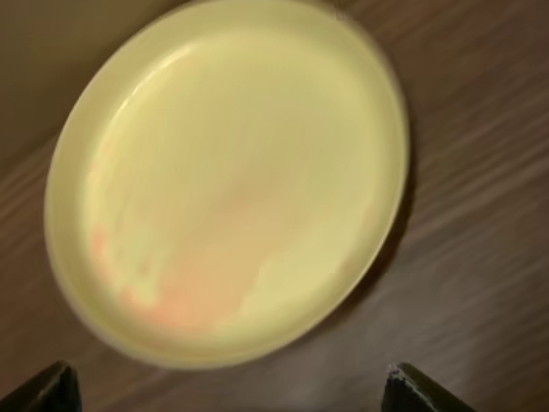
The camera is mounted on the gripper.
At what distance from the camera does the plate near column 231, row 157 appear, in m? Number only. 0.266
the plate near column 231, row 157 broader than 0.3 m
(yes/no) no
